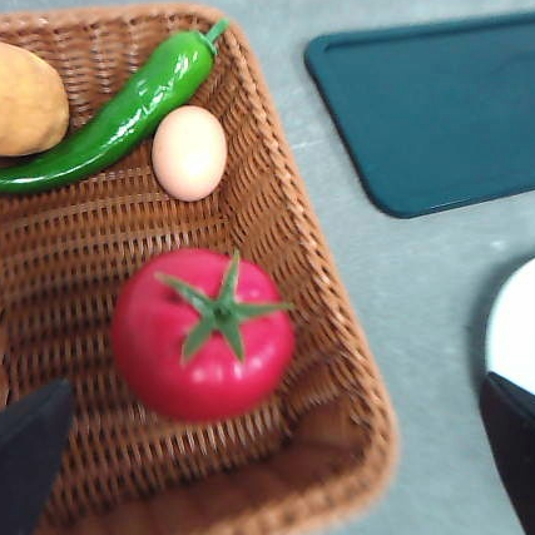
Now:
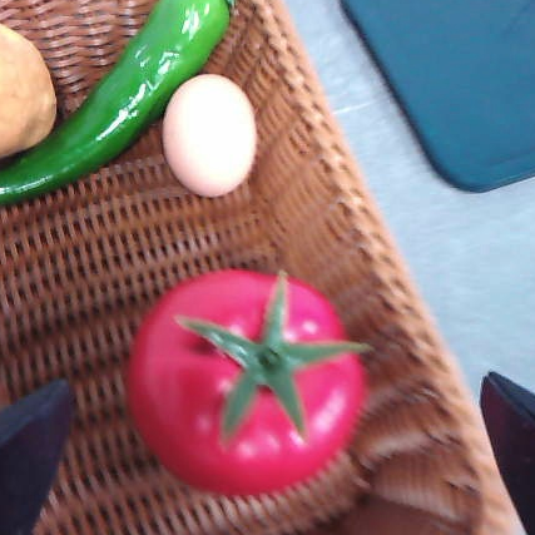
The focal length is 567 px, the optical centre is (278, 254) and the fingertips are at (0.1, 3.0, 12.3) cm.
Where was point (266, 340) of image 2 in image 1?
[220, 298]
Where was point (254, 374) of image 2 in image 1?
[210, 321]
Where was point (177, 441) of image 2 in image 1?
[147, 366]
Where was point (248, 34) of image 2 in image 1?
[227, 78]
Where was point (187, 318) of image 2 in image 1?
[163, 274]
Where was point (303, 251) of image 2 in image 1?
[257, 248]
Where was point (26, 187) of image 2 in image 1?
[39, 181]
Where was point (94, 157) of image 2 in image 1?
[95, 162]
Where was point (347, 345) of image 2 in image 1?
[279, 305]
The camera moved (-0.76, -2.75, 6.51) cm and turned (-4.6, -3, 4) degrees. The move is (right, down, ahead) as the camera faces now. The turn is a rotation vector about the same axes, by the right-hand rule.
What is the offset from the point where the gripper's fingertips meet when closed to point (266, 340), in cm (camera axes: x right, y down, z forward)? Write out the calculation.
Same point in image 1: (220, 298)
Lens distortion: small
Corrected for the turn = (220, 298) rotated by (4.6, 3, -4) degrees = (252, 255)
Disparity in y = 255 − 340 = -85 px
Pixels from centre = 255 − 254 = 1 px
Depth = (focal length × move down − pixels from centre × move ahead) / disparity = (567 × (-2.75) − 1 × 6.51) / (-85) = (-1559.25 − 6.51) / (-85) = -1565.76 / (-85) = 18.4 cm
Right of the camera = (x − centre x) × depth / focal length = (266 − 278) × 18.4 / 567 = -0.4 cm
Down from the camera = (y − centre y) × depth / focal length = (340 − 254) × 18.4 / 567 = 2.8 cm
Offset = (right, down, depth) − fingertips = (-0.4, 2.8, 18.4) − (0.1, 3.0, 12.3) = (-0.5, -0.2, 6.1) cm
Between the fingers? no
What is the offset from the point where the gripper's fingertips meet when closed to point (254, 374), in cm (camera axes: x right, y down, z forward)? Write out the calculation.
Same point in image 1: (210, 321)
Lens distortion: small
Corrected for the turn = (210, 321) rotated by (4.6, 3, -4) degrees = (243, 278)
Disparity in y = 278 − 374 = -96 px
Pixels from centre = 278 − 254 = 24 px
Depth = (focal length × move down − pixels from centre × move ahead) / disparity = (567 × (-2.75) − 24 × 6.51) / (-96) = (-1559.25 − 156.24) / (-96) = -1715.49 / (-96) = 17.9 cm
Right of the camera = (x − centre x) × depth / focal length = (254 − 278) × 17.9 / 567 = -0.8 cm
Down from the camera = (y − centre y) × depth / focal length = (374 − 254) × 17.9 / 567 = 3.8 cm
Offset = (right, down, depth) − fingertips = (-0.8, 3.8, 17.9) − (0.1, 3.0, 12.3) = (-0.9, 0.8, 5.6) cm
Between the fingers? no
